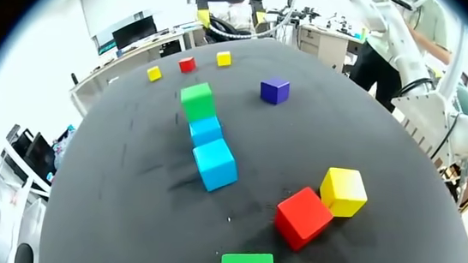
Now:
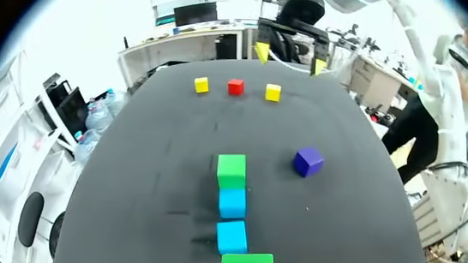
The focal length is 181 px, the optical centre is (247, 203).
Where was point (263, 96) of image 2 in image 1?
[215, 64]
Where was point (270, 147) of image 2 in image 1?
[233, 92]
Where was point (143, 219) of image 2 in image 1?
[115, 190]
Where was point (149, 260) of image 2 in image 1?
[127, 228]
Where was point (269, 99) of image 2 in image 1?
[222, 65]
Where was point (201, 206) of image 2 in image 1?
[174, 153]
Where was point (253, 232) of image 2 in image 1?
[238, 157]
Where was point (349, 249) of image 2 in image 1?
[350, 152]
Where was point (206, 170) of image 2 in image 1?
[173, 126]
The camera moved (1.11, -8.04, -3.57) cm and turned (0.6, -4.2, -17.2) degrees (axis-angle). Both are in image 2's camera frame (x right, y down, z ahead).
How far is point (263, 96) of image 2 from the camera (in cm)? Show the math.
Match in image 1: (215, 64)
Lens distortion: too large to triangulate
Depth: about 37.9 cm
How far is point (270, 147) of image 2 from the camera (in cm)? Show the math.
Match in image 1: (233, 92)
Lens distortion: too large to triangulate
Depth: about 29.1 cm
